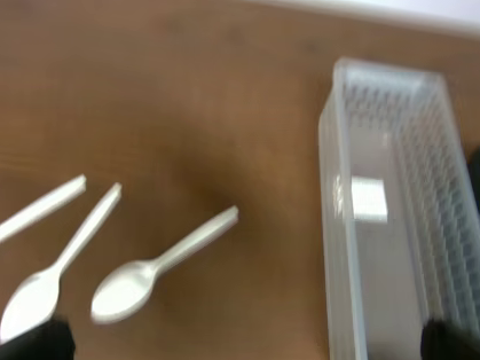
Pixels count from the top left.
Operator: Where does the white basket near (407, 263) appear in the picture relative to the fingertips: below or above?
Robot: The white basket near (407, 263) appears above the fingertips in the picture.
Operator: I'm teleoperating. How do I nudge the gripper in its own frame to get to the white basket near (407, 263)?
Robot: Using the gripper's own axes, the move from the fingertips to the white basket near (407, 263) is 180 millimetres right, 164 millimetres down and 269 millimetres forward.
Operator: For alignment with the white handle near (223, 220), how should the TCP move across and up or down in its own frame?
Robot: The in-plane displacement from the gripper axis to the white handle near (223, 220) amounts to 21 millimetres left and 115 millimetres down.
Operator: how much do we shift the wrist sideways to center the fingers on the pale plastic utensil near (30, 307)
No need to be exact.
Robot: The TCP must translate sideways to align with the pale plastic utensil near (30, 307), by 188 millimetres left.
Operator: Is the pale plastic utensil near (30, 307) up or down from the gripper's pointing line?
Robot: For pointing at the pale plastic utensil near (30, 307), the required vertical shift in the gripper's own frame is down.
